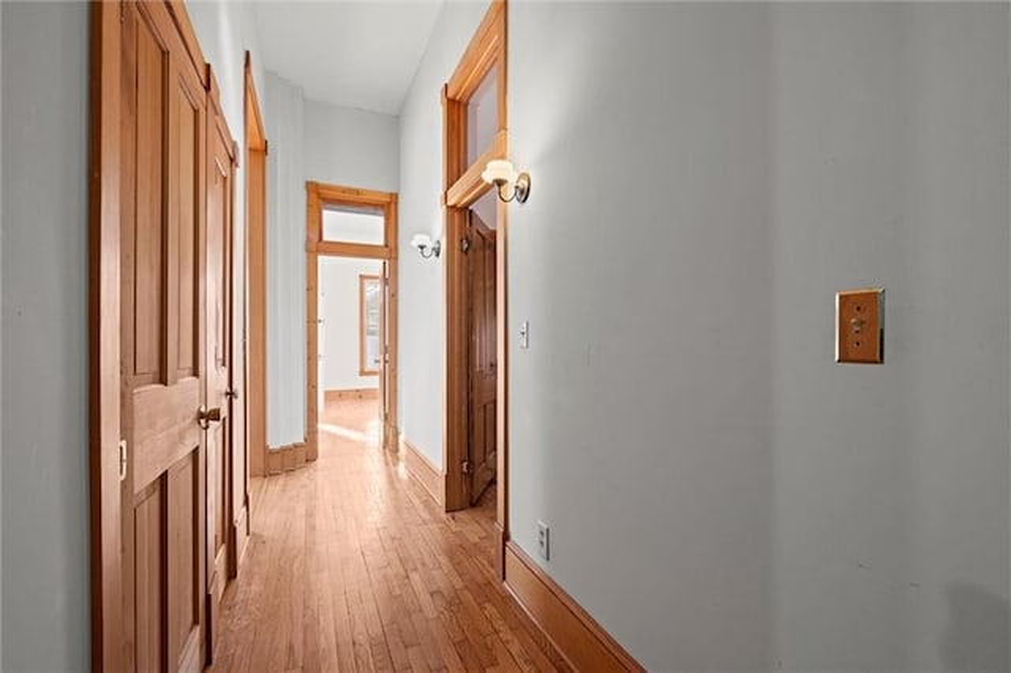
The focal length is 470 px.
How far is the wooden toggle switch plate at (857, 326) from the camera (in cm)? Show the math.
Endpoints: (860, 289), (859, 364)
Physical size ≈ 12.7 cm
Apparent size = √((860 − 859)² + (364 − 289)²) = 75 px
Depth = focal length × physical size ÷ apparent size = 470 × 12.7 ÷ 75 = 79.6 cm
